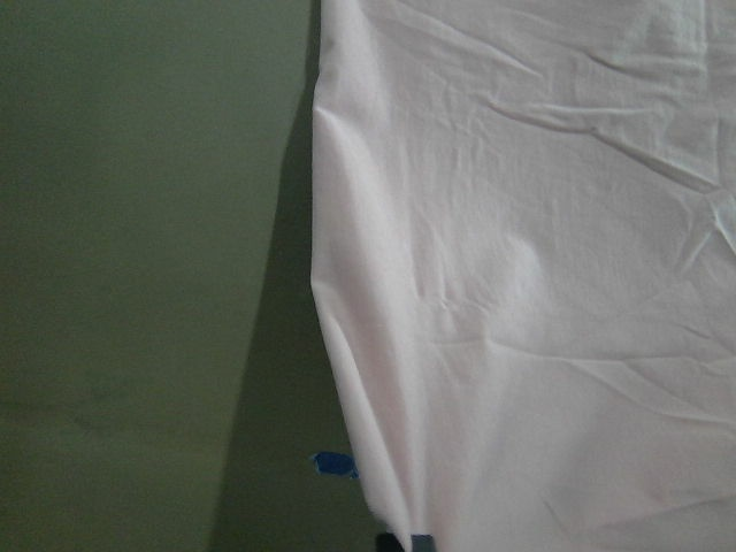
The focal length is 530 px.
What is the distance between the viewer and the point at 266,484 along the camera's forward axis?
0.825 feet

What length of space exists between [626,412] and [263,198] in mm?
209

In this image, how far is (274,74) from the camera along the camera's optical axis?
26.1cm

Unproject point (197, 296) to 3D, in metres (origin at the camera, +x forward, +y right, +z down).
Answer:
(0.253, -0.081, 0.008)

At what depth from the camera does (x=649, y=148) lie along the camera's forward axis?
281mm

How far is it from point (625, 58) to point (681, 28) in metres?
0.037

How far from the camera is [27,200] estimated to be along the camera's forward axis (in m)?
0.247

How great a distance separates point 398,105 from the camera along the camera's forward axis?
26.7 cm

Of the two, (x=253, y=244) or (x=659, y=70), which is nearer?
(x=253, y=244)

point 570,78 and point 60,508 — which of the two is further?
point 570,78

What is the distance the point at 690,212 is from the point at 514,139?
0.102 metres

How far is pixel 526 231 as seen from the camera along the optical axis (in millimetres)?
271

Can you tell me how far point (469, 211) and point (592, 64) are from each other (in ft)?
0.337

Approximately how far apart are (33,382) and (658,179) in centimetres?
32.3

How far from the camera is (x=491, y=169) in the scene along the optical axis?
0.271 m

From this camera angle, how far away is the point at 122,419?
0.809 ft

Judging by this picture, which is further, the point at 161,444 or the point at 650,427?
the point at 650,427

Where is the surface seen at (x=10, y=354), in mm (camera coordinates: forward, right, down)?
(243, -163, 34)

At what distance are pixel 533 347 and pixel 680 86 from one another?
0.531ft

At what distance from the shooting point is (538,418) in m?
0.259

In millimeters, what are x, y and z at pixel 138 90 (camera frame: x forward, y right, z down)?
(254, -109, -90)
